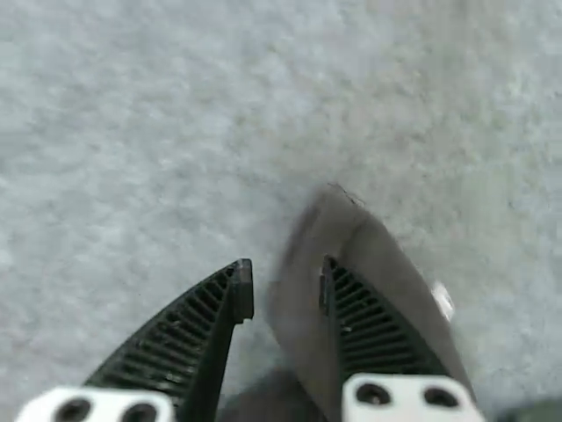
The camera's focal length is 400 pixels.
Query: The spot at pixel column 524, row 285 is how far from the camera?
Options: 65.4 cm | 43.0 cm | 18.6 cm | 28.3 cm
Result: 18.6 cm
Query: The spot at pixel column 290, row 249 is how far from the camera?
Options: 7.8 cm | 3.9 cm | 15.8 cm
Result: 15.8 cm
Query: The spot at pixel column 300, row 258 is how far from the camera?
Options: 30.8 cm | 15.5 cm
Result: 15.5 cm
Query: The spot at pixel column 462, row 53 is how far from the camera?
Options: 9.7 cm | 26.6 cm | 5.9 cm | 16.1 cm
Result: 16.1 cm
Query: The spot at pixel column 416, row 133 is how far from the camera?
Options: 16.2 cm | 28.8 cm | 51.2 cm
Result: 16.2 cm
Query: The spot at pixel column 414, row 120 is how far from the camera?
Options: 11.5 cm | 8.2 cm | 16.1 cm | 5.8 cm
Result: 16.1 cm
